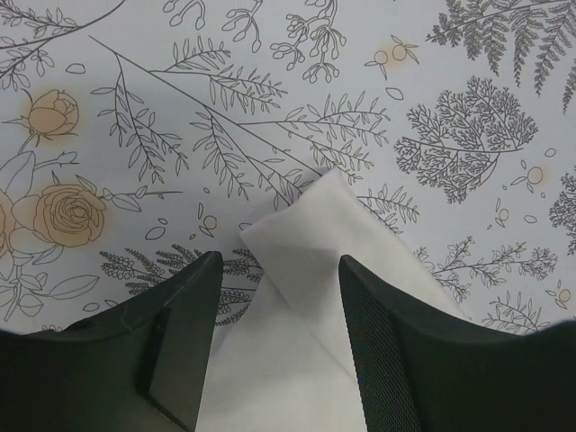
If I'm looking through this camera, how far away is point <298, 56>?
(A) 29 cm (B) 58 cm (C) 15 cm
(C) 15 cm
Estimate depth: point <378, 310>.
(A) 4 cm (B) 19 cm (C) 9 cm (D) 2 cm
(C) 9 cm
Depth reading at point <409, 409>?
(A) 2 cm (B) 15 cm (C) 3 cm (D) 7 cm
(D) 7 cm
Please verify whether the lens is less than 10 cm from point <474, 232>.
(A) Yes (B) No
(B) No
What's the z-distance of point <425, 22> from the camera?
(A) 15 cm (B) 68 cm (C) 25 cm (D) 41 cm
(A) 15 cm
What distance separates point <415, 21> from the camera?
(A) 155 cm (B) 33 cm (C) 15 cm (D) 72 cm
(C) 15 cm
